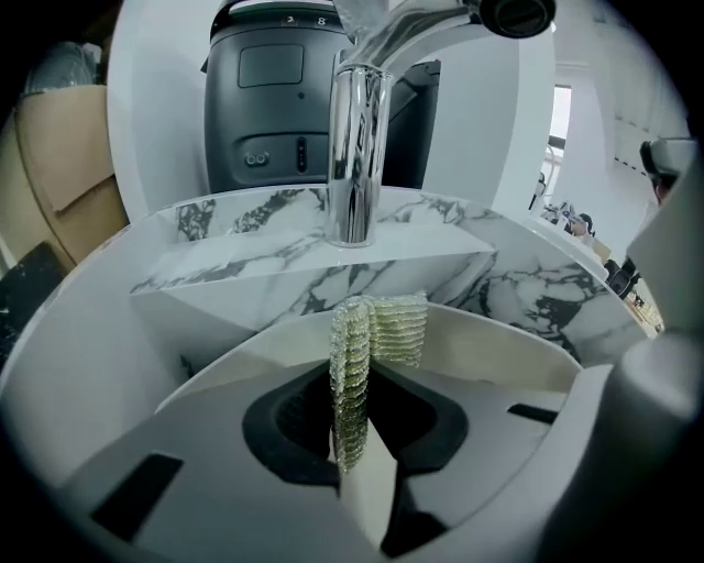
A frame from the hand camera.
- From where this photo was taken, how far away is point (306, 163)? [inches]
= 15.5
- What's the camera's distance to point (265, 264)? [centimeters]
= 11.3
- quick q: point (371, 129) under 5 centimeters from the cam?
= no
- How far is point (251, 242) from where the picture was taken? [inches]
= 5.4
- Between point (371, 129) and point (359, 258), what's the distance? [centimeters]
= 9.4
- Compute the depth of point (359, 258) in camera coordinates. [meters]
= 0.126
